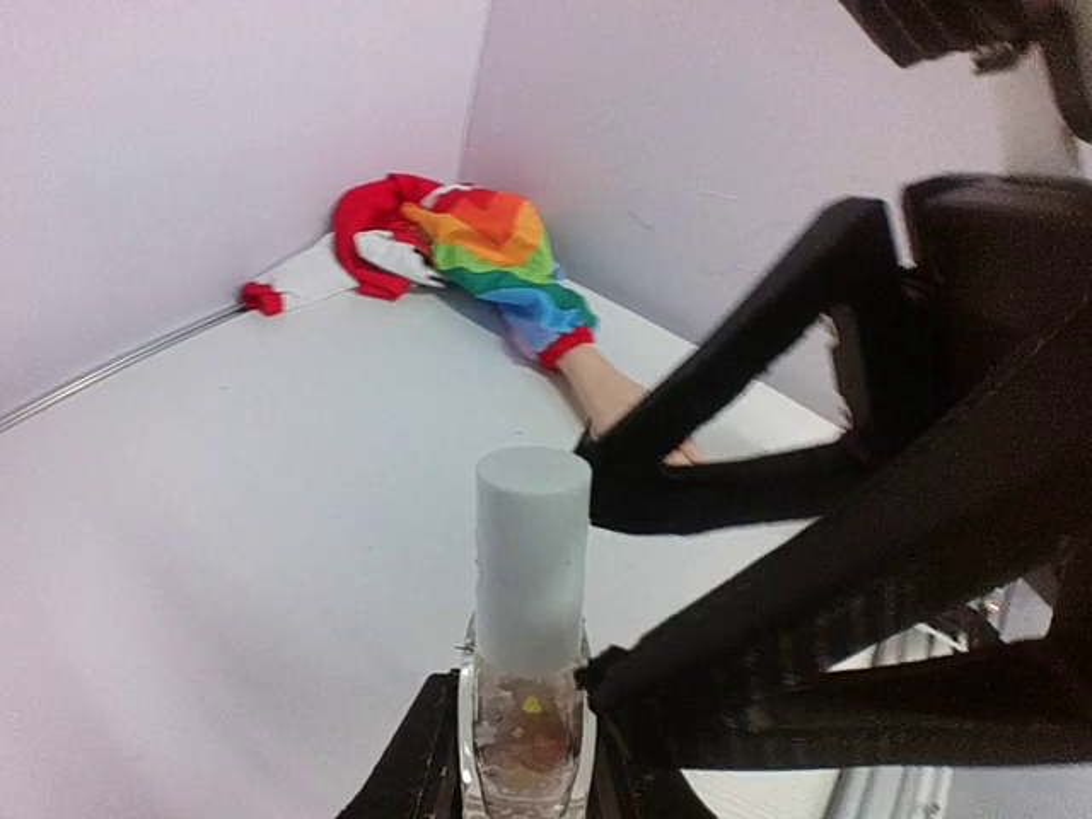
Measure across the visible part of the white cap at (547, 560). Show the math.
Actual span ≈ 1.5 cm
Edges: (479, 560), (585, 561)
Span in pixels = √((585 - 479)² + (561 - 560)²) = 106 px
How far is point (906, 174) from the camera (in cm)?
51.1
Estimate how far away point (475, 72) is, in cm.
75.7
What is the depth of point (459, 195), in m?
0.672
